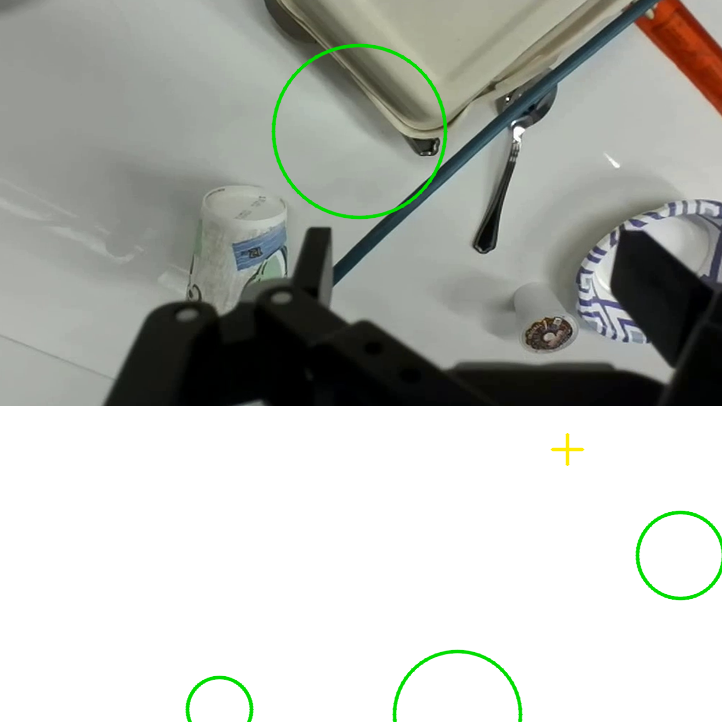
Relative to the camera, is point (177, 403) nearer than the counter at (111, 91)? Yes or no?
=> Yes.
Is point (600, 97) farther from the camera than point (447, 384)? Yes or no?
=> Yes.
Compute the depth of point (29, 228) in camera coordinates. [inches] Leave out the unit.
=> 16.8
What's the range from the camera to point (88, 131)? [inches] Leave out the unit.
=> 15.1
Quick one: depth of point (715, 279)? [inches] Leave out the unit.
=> 16.9
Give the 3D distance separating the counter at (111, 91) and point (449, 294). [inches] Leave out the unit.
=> 12.6
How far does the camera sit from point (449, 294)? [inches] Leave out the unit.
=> 18.7
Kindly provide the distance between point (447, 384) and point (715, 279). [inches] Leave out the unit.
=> 17.7
